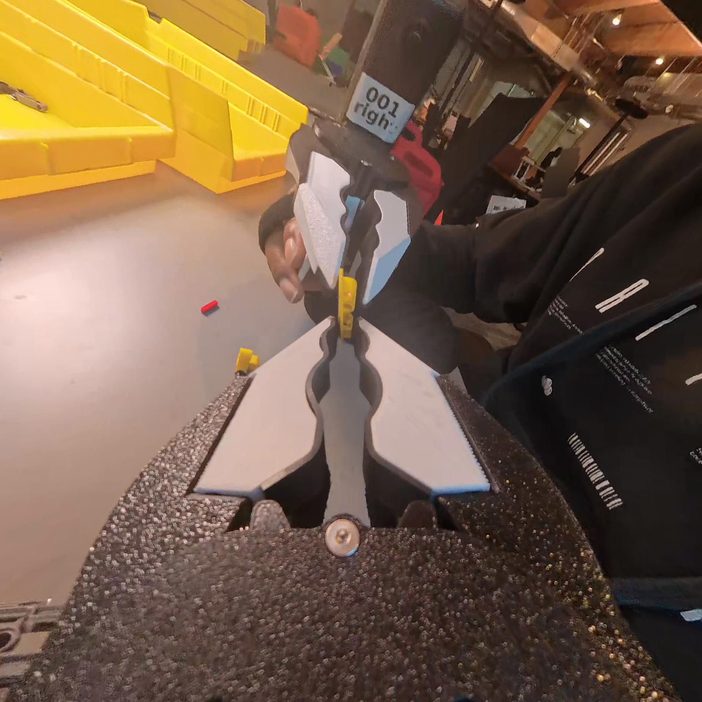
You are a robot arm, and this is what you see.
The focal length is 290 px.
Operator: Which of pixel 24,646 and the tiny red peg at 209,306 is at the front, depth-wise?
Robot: pixel 24,646
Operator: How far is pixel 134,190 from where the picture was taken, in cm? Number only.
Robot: 30.2
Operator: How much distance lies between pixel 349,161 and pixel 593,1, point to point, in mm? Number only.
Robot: 6668
